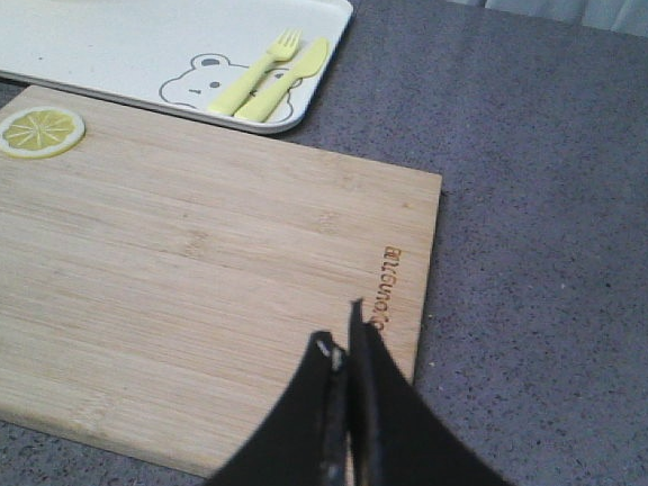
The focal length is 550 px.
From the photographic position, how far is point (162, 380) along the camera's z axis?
279 mm

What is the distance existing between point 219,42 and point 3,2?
22.4 cm

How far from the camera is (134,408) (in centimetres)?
26.9

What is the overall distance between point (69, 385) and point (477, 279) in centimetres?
24.4

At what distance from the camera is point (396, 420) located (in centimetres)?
8.0

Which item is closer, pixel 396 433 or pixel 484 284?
pixel 396 433

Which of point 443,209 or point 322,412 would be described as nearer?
point 322,412

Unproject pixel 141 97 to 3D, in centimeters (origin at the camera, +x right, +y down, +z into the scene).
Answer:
(-14.6, -11.7, 44.4)

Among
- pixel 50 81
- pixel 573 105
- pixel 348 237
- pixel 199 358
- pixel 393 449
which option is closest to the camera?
pixel 393 449

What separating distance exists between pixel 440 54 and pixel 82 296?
0.432 m

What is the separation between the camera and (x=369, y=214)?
372 millimetres

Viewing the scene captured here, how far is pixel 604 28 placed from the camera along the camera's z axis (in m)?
0.657

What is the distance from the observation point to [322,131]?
0.462 metres

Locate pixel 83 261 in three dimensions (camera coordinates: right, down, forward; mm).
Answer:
(-138, 10, 325)

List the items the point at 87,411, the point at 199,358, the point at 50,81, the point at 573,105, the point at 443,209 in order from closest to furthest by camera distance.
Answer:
the point at 87,411 → the point at 199,358 → the point at 443,209 → the point at 50,81 → the point at 573,105

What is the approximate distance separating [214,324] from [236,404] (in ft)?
0.157

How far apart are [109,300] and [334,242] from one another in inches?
5.30

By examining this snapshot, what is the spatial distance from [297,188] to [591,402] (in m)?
0.220

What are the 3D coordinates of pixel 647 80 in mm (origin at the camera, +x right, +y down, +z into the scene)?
(339, -170, 573)

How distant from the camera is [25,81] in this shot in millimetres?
458

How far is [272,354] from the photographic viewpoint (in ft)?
0.962

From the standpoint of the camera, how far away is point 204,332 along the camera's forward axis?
0.981ft

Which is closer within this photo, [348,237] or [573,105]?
[348,237]
